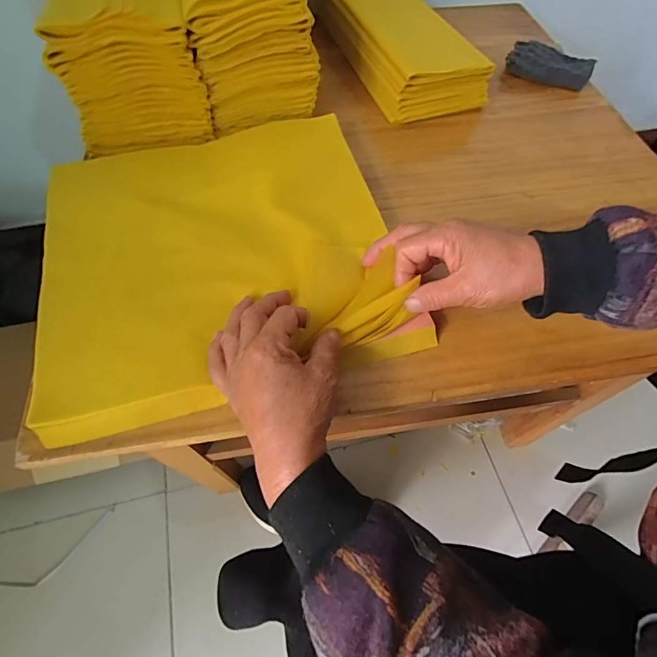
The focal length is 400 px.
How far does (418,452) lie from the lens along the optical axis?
755 millimetres

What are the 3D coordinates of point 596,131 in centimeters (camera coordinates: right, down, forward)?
(33.6, -24.8, 49.9)

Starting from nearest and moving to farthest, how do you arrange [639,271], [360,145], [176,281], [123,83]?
[639,271], [176,281], [123,83], [360,145]

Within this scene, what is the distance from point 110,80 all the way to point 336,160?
0.772ft

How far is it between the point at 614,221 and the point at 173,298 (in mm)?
333

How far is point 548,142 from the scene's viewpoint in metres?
0.49

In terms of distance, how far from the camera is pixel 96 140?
0.44 m

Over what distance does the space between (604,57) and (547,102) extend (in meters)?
0.67

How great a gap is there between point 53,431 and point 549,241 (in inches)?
14.98

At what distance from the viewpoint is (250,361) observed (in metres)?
0.27

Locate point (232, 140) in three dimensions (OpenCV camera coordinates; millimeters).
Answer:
(-107, -210, 442)

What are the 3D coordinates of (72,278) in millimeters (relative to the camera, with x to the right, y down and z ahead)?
(-223, -43, 345)

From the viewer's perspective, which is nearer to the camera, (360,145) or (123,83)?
(123,83)

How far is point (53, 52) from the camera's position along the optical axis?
362 millimetres

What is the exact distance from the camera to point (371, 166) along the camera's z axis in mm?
462

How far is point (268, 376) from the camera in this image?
0.856 feet

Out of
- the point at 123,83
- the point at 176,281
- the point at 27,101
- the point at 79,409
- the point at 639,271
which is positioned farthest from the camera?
the point at 27,101

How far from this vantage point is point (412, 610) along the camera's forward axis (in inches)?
8.22

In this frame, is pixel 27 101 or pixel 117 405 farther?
pixel 27 101

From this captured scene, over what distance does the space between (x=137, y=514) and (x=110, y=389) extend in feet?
1.69

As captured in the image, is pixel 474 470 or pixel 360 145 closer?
pixel 360 145

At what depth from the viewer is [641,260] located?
24.7 cm

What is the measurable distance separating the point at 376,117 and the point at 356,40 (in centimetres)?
11.7
